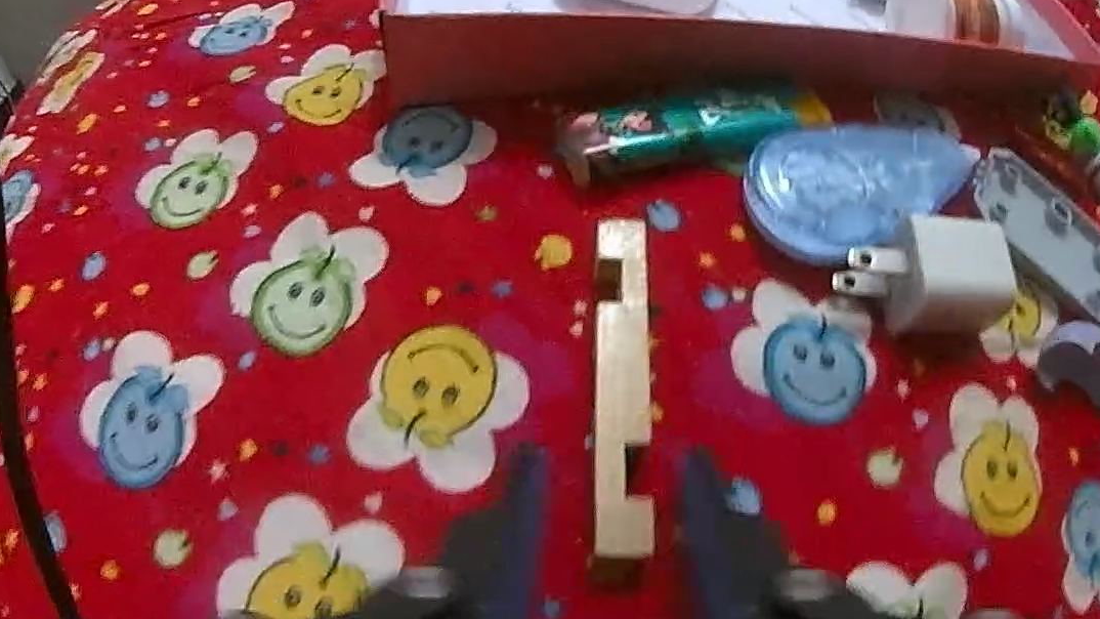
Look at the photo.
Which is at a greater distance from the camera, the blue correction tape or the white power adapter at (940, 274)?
The blue correction tape.

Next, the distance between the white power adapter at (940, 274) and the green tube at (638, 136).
3.3 inches.

